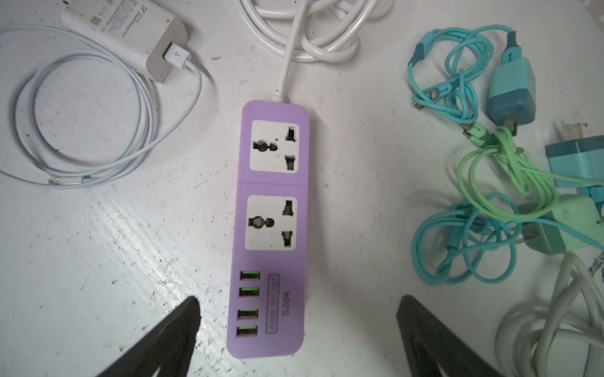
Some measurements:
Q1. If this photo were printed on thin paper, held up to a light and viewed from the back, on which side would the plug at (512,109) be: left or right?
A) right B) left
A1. B

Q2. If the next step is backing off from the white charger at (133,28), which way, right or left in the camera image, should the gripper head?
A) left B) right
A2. B

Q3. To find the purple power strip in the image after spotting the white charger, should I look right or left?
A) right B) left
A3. A

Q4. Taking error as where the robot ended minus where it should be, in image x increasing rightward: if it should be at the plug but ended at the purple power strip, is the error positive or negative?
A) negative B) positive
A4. A

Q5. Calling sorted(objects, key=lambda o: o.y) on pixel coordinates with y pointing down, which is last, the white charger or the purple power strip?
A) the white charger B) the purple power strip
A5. B

